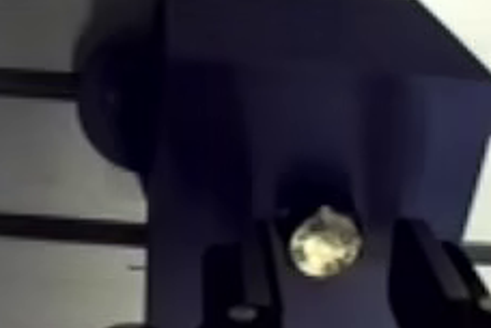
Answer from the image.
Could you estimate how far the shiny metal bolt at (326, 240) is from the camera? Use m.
0.175 m

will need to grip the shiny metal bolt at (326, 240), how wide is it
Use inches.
0.6 in

